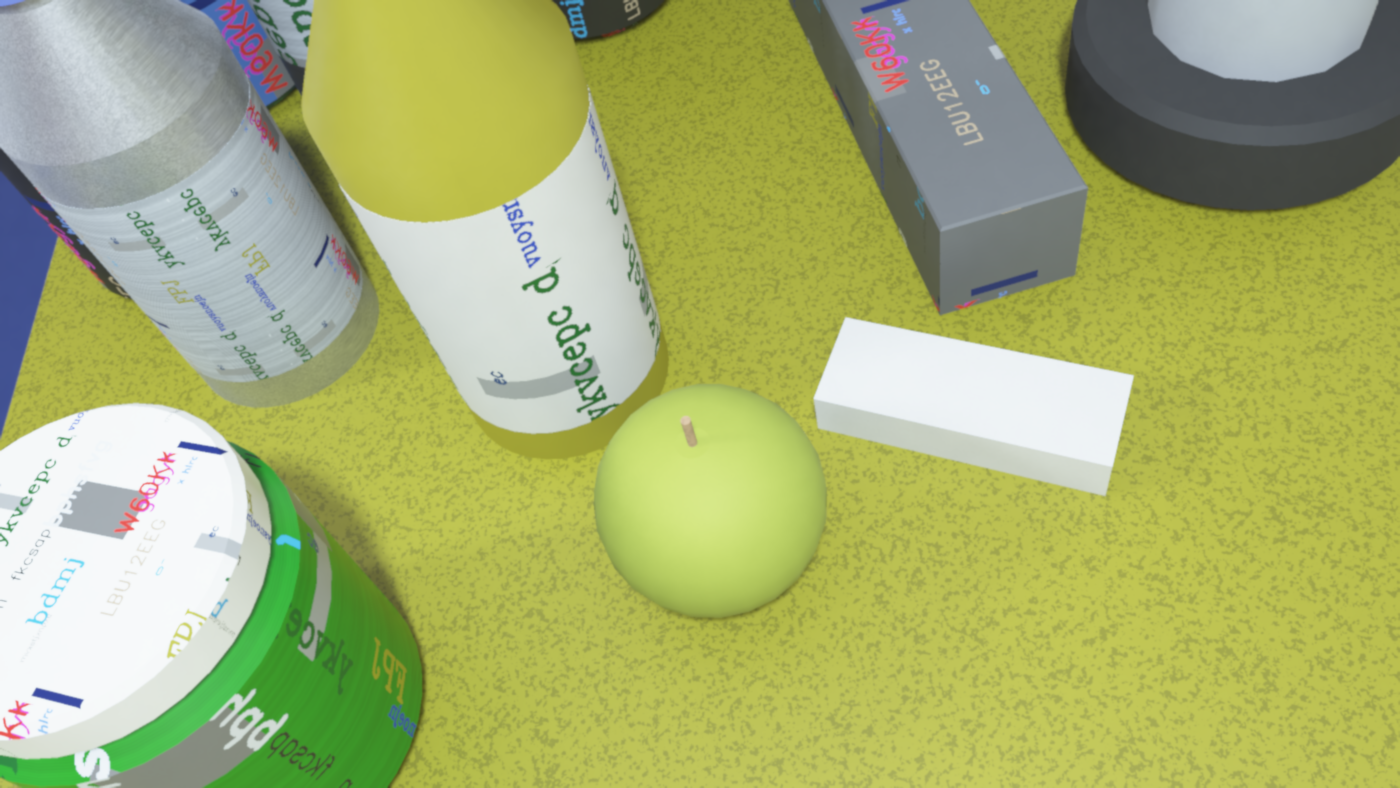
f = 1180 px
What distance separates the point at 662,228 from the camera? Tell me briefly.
The camera is 16.1 in from the point at 662,228.
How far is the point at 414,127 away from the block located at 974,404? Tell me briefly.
About 6.6 in, straight-line.
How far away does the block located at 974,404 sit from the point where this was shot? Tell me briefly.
The depth is 13.0 in.
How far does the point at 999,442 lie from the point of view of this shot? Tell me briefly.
The point at 999,442 sits about 12.7 in away.
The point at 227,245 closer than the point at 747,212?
Yes.
